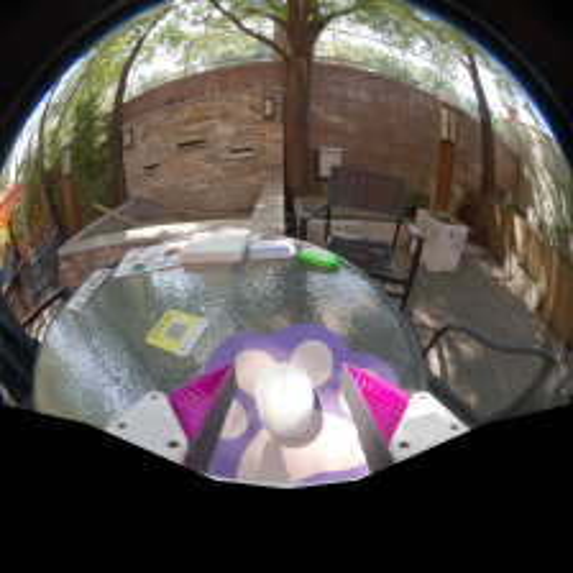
Say the depth of point (131, 190). (in metres) Digits only.
=> 2.81
Is point (420, 149) further away from the camera than point (241, 346)?
=> Yep
Work out how far point (254, 144) is from the camera's viewpoint. (in metres) Digits only.
=> 2.59
Would you say point (274, 333) or point (269, 223) is farther from the camera?
=> point (269, 223)
Point (418, 387) — depth (metres)? Digits only.
=> 0.24
